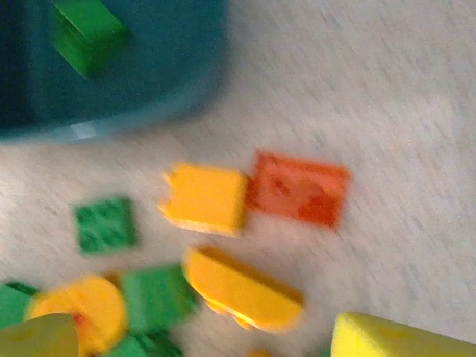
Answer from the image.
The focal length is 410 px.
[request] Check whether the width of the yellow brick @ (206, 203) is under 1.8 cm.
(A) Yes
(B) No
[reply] B
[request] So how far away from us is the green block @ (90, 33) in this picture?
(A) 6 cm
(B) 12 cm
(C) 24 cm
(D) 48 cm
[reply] C
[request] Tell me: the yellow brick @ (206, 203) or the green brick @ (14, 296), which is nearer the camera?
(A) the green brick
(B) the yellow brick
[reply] B
